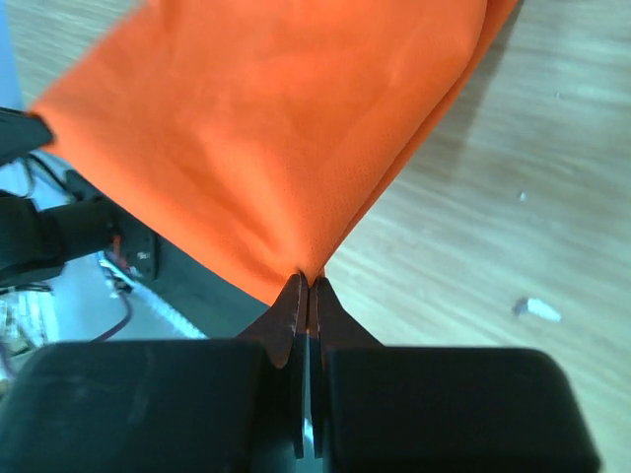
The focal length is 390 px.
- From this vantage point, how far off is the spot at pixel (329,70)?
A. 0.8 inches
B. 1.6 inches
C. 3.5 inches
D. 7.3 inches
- D
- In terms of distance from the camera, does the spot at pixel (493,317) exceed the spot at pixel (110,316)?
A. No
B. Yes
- A
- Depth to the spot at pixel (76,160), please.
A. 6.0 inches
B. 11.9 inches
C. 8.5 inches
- C
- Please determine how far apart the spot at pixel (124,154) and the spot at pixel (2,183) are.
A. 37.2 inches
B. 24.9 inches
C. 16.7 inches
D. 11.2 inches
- B
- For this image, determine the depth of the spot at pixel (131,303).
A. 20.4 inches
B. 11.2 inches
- A
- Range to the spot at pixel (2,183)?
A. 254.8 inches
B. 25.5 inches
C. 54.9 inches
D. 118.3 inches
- B
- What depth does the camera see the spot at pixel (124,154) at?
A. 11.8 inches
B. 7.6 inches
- B
